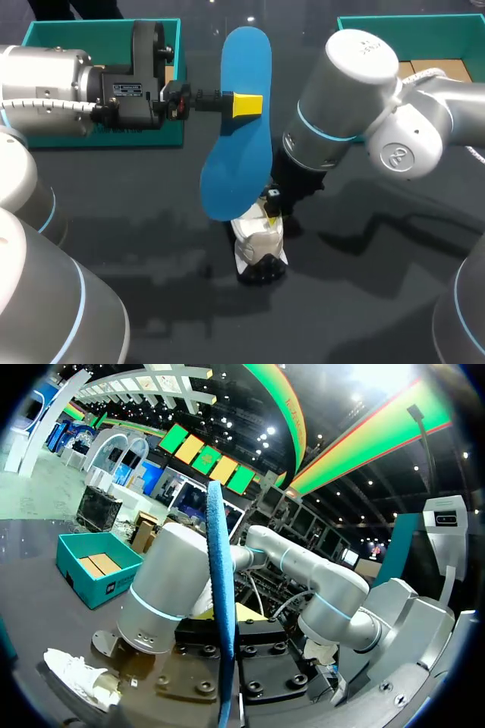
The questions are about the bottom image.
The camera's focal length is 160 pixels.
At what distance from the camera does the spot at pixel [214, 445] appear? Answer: roughly 270.0 inches
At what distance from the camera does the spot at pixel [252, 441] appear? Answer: roughly 230.5 inches
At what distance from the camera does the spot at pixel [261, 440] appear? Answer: roughly 214.8 inches
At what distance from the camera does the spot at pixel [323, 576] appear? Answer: roughly 12.8 inches
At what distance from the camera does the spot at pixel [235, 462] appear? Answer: roughly 273.3 inches
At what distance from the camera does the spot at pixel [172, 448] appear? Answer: roughly 238.2 inches
